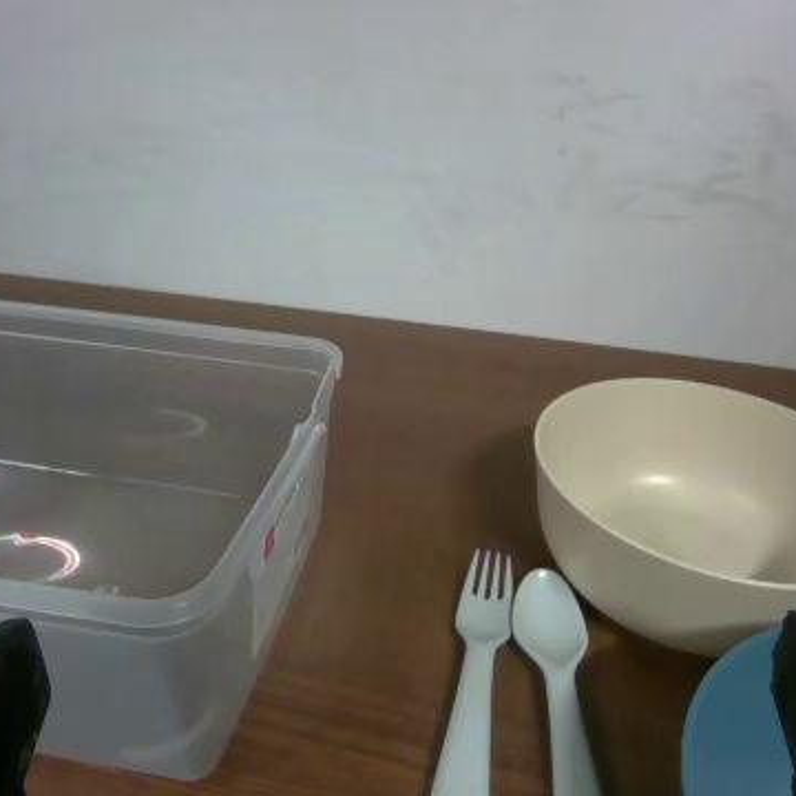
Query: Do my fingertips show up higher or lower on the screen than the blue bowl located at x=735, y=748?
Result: higher
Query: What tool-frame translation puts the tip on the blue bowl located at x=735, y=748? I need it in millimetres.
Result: 109 millimetres to the right, 126 millimetres down, 89 millimetres forward
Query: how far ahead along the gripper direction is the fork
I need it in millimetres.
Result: around 188 millimetres
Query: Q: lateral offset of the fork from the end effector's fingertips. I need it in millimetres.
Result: 41 millimetres to the right
